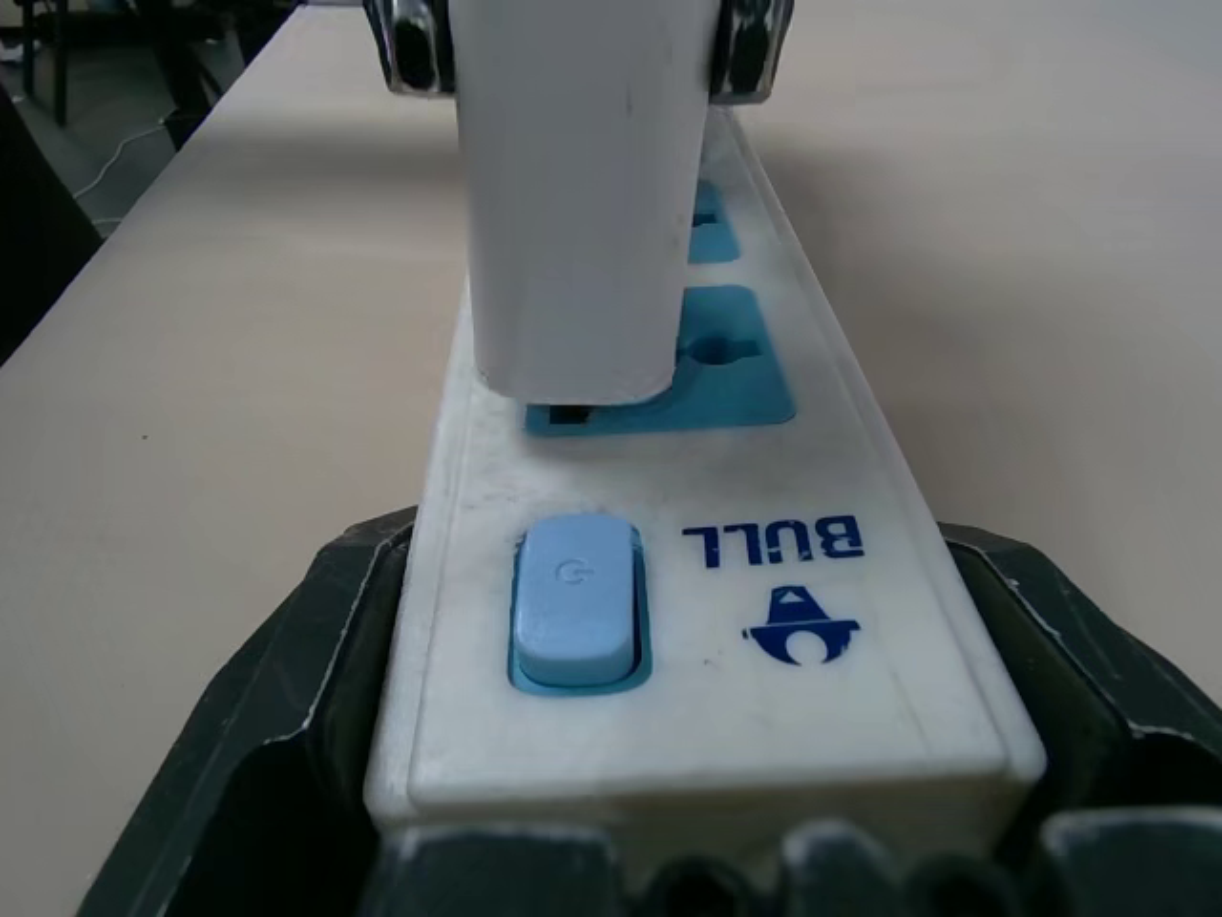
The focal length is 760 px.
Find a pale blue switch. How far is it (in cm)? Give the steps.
Pixel: (575, 619)
Edges: (516, 600), (632, 600)
Size in pixels = 632 - 516 = 116 px
Actual size: about 1.0 cm
Depth = focal length * actual size / size in pixels = 760 * 1.0 / 116 = 6.6 cm
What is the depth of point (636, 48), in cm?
6.1
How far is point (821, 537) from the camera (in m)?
0.07
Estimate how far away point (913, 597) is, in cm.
6.9
